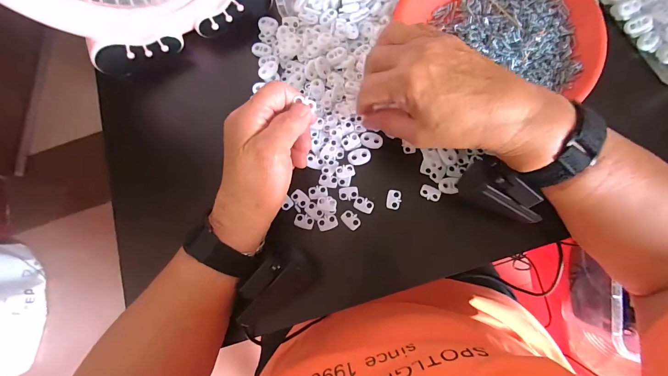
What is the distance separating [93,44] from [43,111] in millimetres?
1352

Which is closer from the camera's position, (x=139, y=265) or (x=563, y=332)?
(x=139, y=265)

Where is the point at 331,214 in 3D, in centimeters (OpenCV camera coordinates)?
(-0.2, 2.6, 30.4)

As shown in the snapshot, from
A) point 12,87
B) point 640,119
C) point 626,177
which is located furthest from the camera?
point 12,87

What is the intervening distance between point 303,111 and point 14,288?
59.90 inches

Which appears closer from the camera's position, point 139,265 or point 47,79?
point 139,265

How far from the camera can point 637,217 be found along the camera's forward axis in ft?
0.758

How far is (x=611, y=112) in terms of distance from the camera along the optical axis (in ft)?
1.174

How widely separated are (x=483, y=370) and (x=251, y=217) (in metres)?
0.184

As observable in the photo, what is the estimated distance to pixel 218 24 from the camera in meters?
0.339

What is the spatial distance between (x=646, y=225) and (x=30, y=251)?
1.566 meters

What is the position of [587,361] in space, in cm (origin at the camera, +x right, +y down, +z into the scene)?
(40.3, 27.6, 50.5)

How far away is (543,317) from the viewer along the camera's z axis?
21.97 inches

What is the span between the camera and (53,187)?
131.0 centimetres

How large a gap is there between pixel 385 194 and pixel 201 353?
0.210 m

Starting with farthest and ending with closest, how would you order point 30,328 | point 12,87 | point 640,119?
point 12,87 > point 30,328 > point 640,119

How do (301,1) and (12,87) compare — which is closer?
(301,1)

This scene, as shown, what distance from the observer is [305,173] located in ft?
1.034

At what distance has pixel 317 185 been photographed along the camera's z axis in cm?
31.3

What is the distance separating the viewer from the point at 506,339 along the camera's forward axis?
29.0cm

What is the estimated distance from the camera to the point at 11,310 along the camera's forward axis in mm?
971

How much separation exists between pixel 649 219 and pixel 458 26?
0.773 ft

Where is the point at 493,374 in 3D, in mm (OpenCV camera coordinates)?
(100, 117, 198)
